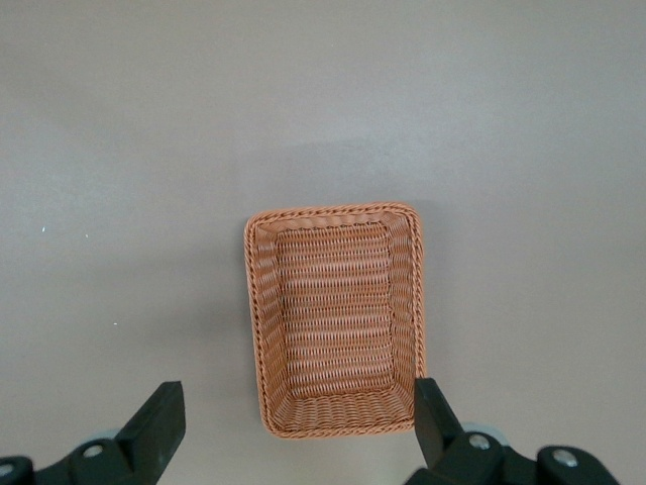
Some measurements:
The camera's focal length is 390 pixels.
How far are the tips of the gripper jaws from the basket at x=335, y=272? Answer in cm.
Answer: About 43.5 cm.
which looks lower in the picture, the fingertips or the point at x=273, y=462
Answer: The point at x=273, y=462.
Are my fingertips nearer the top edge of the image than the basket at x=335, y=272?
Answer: No.
